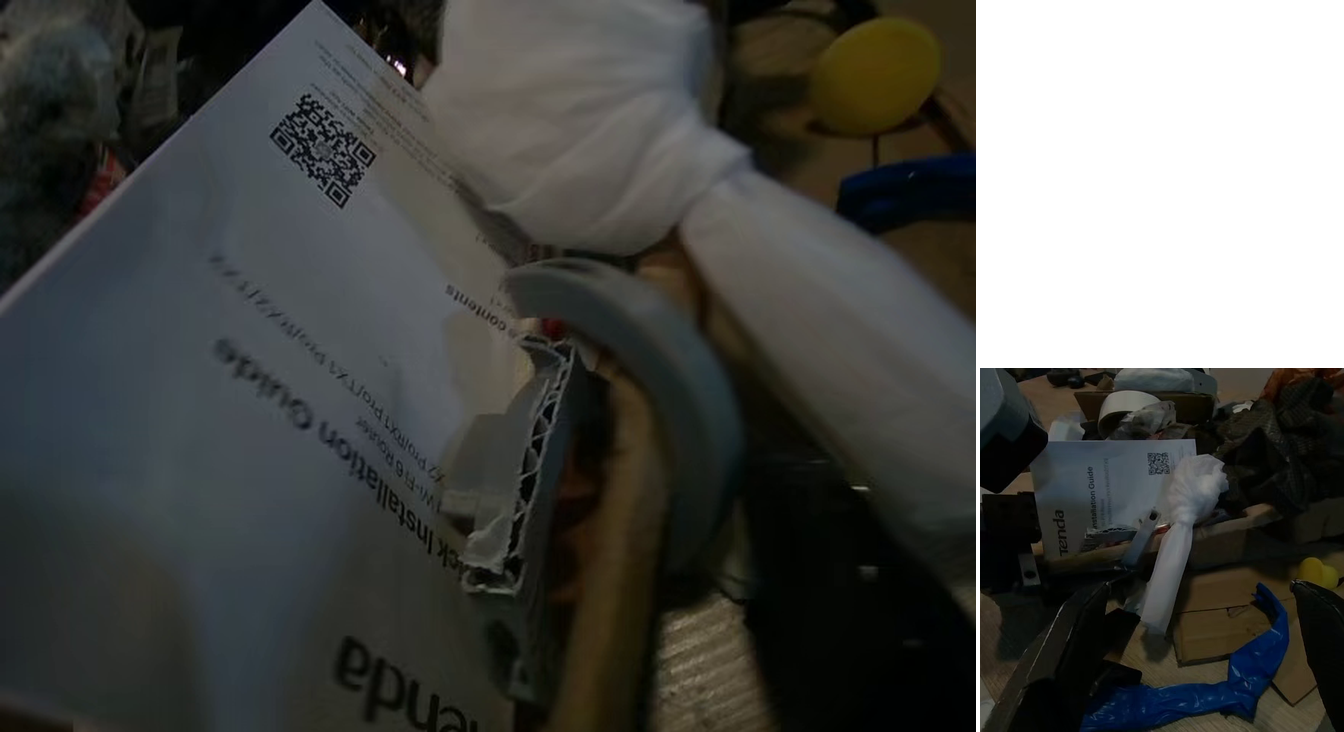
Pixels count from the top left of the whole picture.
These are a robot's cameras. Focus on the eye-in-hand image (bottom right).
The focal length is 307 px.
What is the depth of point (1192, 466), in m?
0.230
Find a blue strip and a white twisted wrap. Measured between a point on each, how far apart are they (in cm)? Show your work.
Blue strip: at (1221, 687), depth ~ 17.8 cm
White twisted wrap: at (1183, 536), depth ~ 21.4 cm
Gap in the image plane ~ 9.2 cm
Depth gap = 21.4 - 17.8 = 3.6 cm
Straight-line distance = sqrt(gap in the image plane**2 + depth gap**2) = sqrt(9.2**2 + 3.6**2) = 9.9 cm
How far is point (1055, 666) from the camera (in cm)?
6.5
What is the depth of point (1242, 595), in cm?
23.6
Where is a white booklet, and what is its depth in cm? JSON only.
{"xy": [1101, 496], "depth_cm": 22.5}
